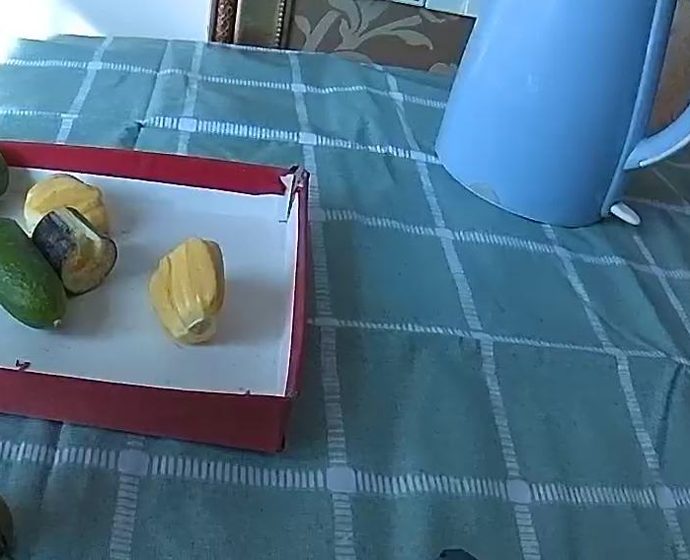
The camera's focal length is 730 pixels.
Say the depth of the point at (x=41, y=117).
514 mm.
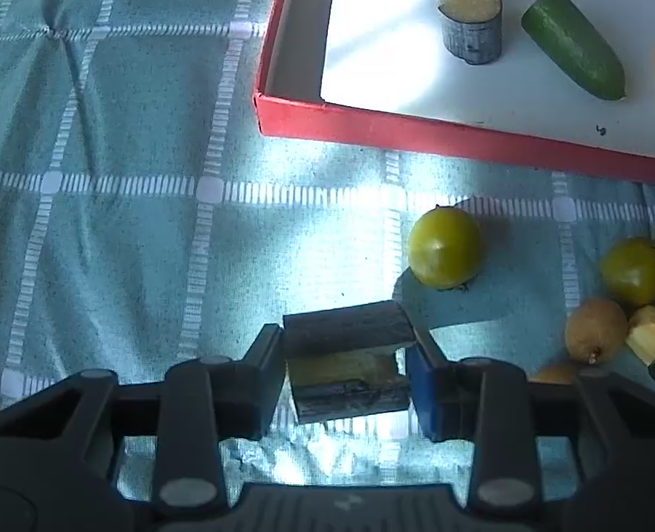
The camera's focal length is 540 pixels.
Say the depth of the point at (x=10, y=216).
252 mm.
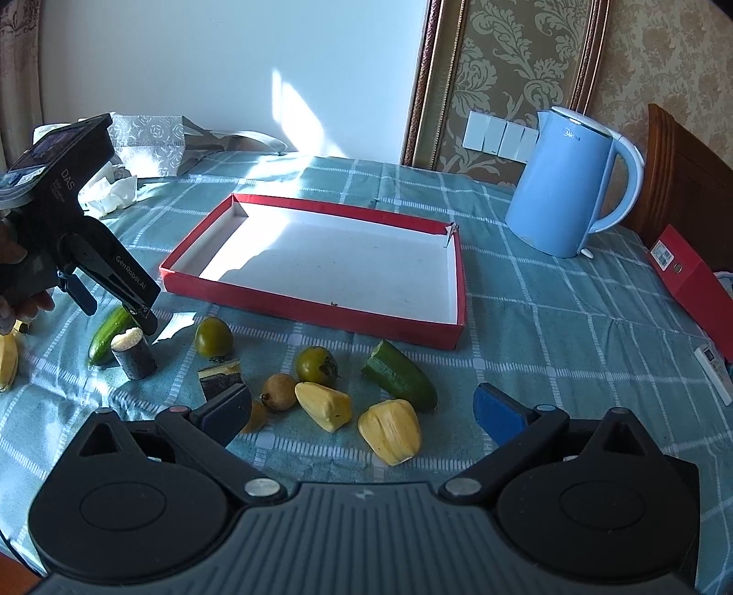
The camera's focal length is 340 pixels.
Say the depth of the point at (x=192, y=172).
561 mm.
